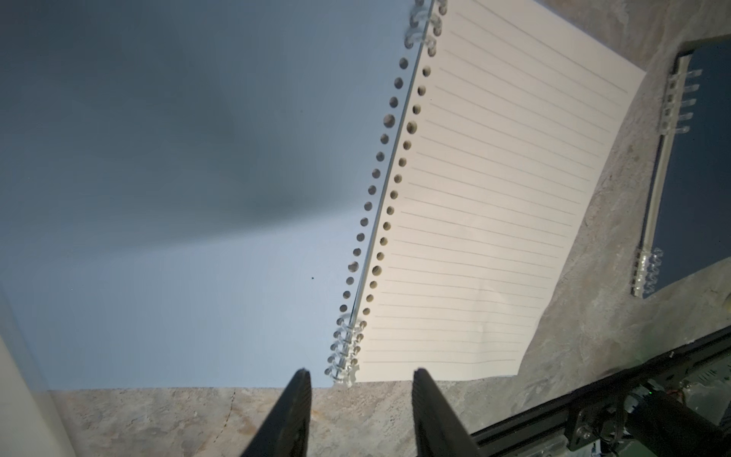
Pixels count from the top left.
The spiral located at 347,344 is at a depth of 0.19 meters.
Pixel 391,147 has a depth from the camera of 0.16 meters.
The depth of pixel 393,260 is 0.18 meters.
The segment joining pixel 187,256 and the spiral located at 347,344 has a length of 0.12 meters.
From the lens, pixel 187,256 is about 0.14 meters away.
